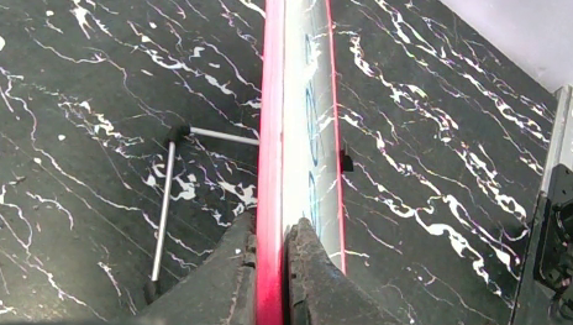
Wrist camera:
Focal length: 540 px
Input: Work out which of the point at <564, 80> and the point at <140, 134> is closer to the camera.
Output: The point at <140, 134>.
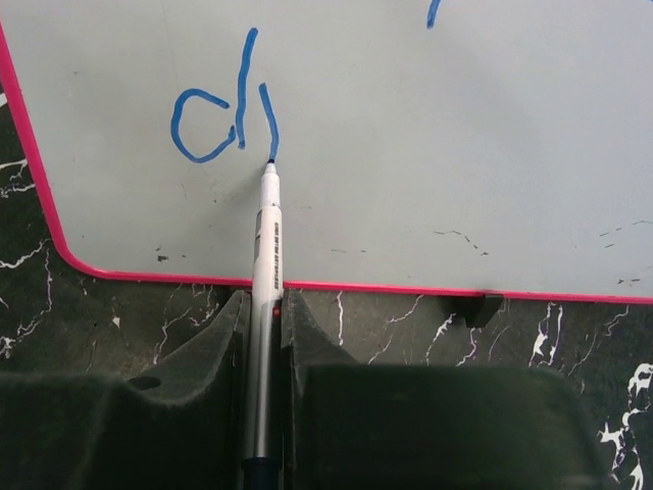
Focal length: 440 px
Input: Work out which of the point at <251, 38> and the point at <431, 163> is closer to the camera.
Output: The point at <251, 38>.
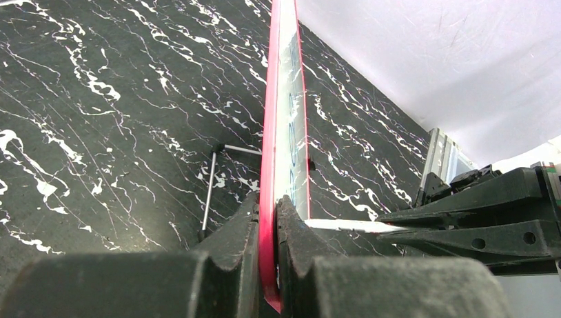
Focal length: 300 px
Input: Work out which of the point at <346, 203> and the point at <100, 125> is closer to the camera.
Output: The point at <100, 125>.
